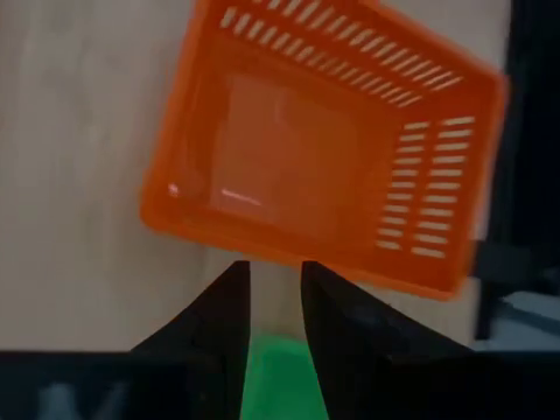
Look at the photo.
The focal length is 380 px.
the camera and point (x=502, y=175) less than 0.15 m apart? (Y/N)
N.
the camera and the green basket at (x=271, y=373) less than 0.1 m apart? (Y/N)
N.
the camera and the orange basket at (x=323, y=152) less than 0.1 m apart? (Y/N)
N.
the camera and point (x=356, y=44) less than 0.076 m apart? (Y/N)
N.
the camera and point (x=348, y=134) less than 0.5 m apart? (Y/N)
Y.
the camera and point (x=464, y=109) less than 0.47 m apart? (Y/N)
Y.
